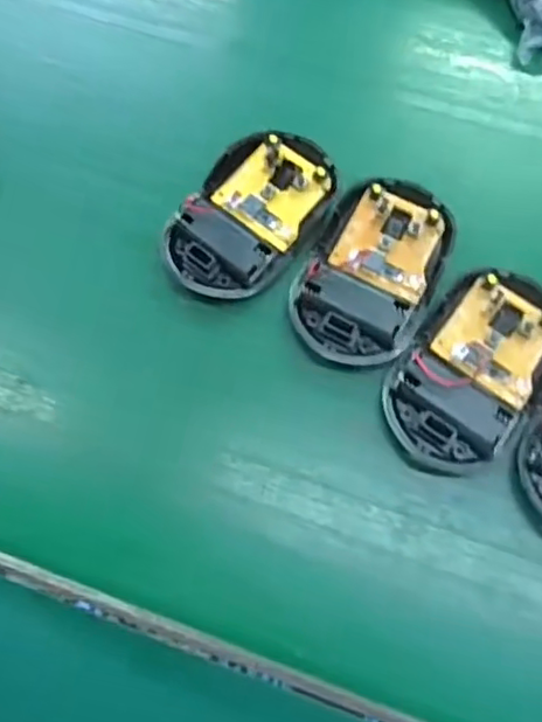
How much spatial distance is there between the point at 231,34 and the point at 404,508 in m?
0.269

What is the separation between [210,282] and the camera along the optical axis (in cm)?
32.8

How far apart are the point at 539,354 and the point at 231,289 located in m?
0.140

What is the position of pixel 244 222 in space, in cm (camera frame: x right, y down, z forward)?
(-1.3, -6.6, 33.2)

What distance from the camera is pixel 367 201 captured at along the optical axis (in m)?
0.339

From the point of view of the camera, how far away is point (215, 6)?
386 mm

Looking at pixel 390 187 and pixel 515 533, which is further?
pixel 390 187

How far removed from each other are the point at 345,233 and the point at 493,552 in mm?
152

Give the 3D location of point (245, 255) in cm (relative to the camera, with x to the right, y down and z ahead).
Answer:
(-1.2, -4.9, 32.4)

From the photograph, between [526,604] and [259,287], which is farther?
[259,287]

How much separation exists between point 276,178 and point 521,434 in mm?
163

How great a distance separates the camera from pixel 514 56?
0.378 m

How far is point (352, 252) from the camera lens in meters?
0.329

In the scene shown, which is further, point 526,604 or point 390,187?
point 390,187

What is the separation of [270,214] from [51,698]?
0.773ft

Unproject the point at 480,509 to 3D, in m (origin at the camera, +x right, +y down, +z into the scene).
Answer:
(0.087, 0.060, 0.304)

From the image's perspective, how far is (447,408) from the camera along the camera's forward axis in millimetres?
302

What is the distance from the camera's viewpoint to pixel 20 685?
322 millimetres

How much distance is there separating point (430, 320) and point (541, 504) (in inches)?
3.46

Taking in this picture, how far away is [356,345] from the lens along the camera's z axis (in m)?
0.318

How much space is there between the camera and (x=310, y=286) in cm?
32.1
